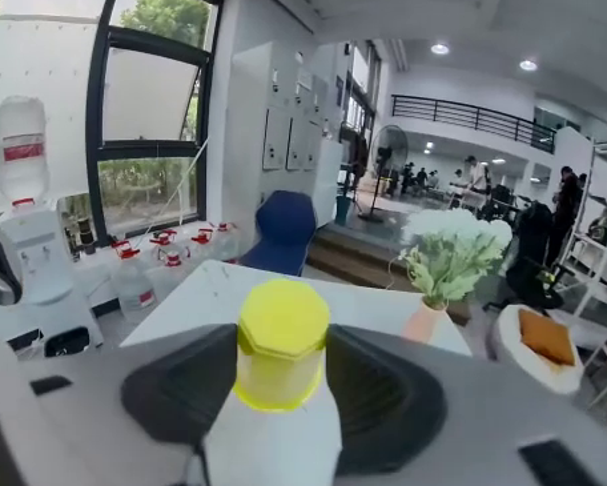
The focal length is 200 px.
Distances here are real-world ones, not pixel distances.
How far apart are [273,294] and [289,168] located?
1623 mm

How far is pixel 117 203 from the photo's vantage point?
1.17m

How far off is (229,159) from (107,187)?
99.2cm

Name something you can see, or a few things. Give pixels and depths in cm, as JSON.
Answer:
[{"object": "upside-down held cup", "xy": [281, 346], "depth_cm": 10.5}]

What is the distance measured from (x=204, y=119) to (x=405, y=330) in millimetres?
1973

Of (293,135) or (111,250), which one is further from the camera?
(293,135)

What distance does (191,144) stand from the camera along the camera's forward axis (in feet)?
4.77

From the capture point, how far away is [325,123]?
6.084 feet

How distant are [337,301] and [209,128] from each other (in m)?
1.76

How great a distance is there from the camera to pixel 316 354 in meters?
0.11

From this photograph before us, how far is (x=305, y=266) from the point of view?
84.03 inches

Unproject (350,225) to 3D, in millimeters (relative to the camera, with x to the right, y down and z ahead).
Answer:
(667, -238, 2809)

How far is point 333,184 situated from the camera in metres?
2.43

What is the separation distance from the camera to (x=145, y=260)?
3.201ft

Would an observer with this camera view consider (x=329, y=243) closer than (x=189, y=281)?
No

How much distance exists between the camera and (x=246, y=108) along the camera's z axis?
4.029 feet

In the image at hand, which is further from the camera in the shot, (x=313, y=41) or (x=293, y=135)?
(x=313, y=41)

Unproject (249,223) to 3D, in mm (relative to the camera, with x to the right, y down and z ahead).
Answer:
(-415, -153, 1507)
